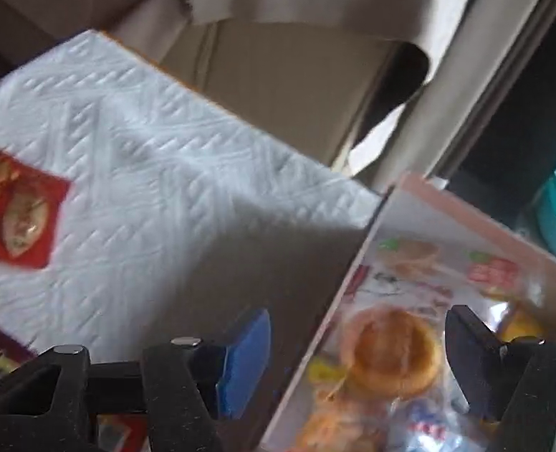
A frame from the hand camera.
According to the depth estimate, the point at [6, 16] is 35.9 inches from the camera.
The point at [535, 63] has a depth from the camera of 36.4 inches.
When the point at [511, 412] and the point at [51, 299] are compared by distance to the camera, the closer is the point at [511, 412].
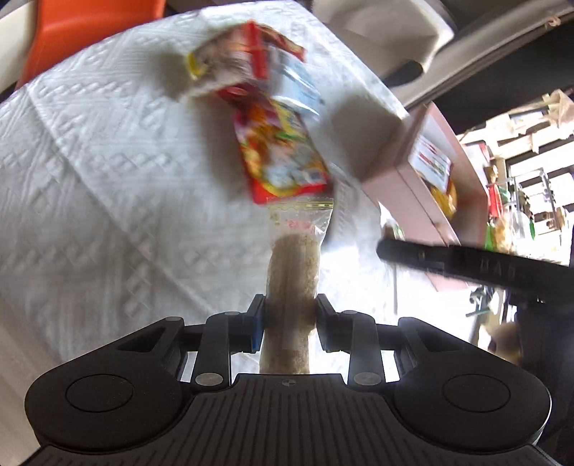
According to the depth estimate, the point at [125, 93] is 6.9 inches from the camera.
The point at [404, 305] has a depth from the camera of 11.4 inches.
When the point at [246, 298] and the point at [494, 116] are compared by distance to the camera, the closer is the point at [246, 298].
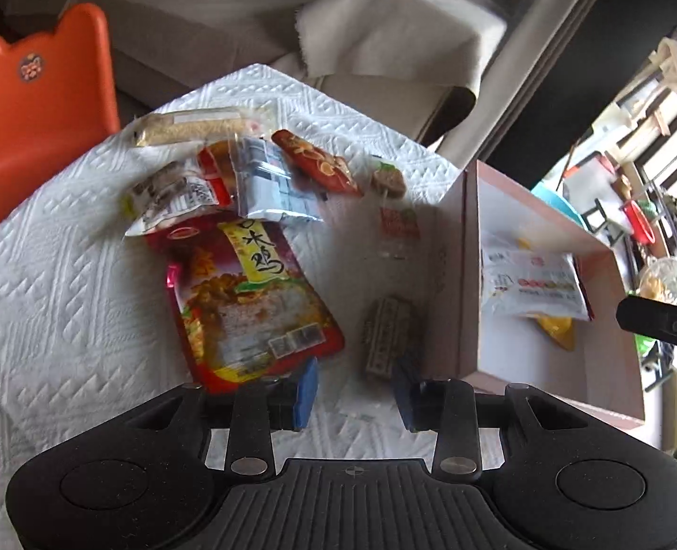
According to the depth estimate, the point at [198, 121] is 10.7 inches from the camera.
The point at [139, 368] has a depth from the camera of 7.1 inches.
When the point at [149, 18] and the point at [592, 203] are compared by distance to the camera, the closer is the point at [149, 18].
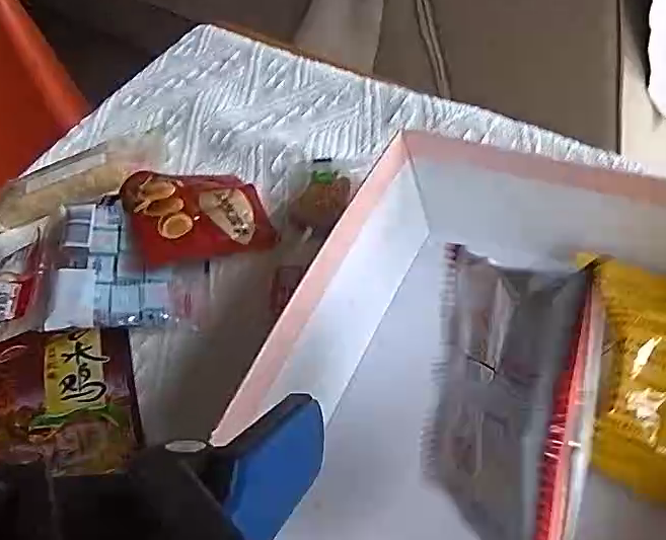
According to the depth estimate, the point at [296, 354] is 11.2 inches from the camera.
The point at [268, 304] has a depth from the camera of 14.5 inches.
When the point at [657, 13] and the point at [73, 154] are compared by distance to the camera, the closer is the point at [73, 154].
